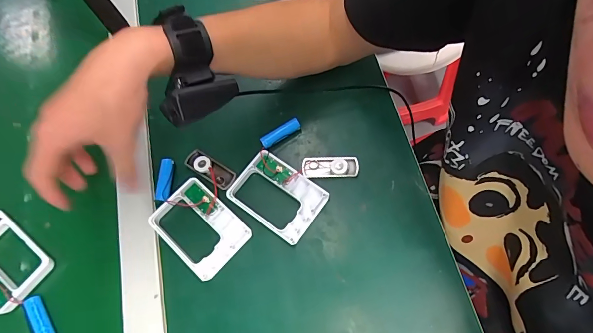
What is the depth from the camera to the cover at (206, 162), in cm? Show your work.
Edges: (189, 155), (232, 184)
True size across the line of sight ≈ 5.9 cm
Size in pixels = √((232 - 189)² + (184 - 155)²) = 52 px
Focal length ≈ 350 px
Distance = focal length · true size / size in pixels = 350 · 5.9 / 52 = 39.7 cm
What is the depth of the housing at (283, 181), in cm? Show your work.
Edges: (243, 170), (312, 222)
True size across the line of sight ≈ 9.4 cm
Size in pixels = √((312 - 243)² + (222 - 170)²) = 86 px
Distance = focal length · true size / size in pixels = 350 · 9.4 / 86 = 38.3 cm
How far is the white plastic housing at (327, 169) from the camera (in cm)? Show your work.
Edges: (302, 168), (359, 166)
True size across the line of sight ≈ 6.4 cm
Size in pixels = √((359 - 302)² + (168 - 166)²) = 57 px
Distance = focal length · true size / size in pixels = 350 · 6.4 / 57 = 39.3 cm
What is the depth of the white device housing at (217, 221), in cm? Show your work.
Edges: (168, 198), (230, 259)
True size across the line of sight ≈ 9.1 cm
Size in pixels = √((230 - 168)² + (259 - 198)²) = 87 px
Distance = focal length · true size / size in pixels = 350 · 9.1 / 87 = 36.6 cm
